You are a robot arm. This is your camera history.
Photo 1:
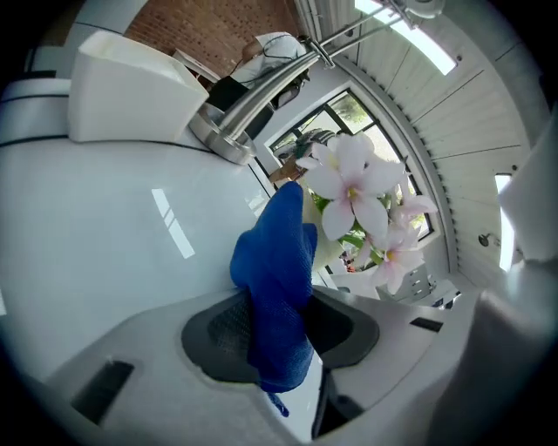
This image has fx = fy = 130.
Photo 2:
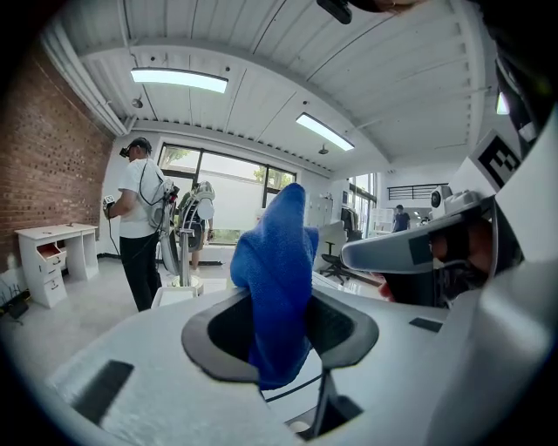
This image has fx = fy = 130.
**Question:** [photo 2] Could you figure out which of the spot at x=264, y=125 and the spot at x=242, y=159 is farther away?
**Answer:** The spot at x=242, y=159, it's more distant.

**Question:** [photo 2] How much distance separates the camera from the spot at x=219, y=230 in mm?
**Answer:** Somewhere near 2948 millimeters.

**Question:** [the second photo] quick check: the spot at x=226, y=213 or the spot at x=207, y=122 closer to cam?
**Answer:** Going with the spot at x=207, y=122.

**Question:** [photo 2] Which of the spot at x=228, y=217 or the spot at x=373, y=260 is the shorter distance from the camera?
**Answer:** I'd say the spot at x=373, y=260.

